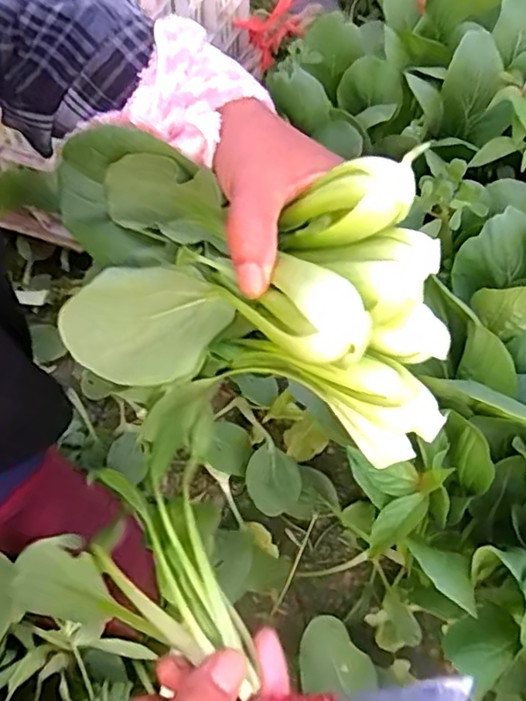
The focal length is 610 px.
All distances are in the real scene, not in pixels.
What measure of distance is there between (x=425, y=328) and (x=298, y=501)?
0.934ft

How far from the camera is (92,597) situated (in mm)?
317

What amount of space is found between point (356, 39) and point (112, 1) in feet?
1.159

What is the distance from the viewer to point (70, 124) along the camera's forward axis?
1.076 feet

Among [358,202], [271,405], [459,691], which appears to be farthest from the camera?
[271,405]

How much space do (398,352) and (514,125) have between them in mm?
360

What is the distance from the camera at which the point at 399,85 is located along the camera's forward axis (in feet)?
1.897

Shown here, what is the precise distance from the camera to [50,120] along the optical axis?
331 millimetres

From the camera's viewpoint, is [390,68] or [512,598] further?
[390,68]

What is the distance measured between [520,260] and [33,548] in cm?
38.6

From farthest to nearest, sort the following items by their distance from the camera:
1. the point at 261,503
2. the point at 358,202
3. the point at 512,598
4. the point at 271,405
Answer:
the point at 271,405, the point at 261,503, the point at 512,598, the point at 358,202

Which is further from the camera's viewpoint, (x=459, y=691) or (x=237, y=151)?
(x=237, y=151)

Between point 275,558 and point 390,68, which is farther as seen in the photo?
point 390,68

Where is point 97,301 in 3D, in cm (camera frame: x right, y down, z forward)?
(-8.2, -2.5, 30.7)

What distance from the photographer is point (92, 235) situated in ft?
1.044

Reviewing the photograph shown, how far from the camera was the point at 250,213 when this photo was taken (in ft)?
0.864

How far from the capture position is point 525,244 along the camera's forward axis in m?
0.457

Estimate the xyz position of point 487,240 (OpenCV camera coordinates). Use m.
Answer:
(0.175, -0.085, 0.460)

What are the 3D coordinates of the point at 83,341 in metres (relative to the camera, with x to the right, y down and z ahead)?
(-0.091, -0.005, 0.315)

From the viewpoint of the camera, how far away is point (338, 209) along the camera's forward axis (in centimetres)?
26.8

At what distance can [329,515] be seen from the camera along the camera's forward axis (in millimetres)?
521

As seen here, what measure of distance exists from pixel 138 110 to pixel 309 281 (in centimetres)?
13.2

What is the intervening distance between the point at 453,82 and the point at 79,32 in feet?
1.352
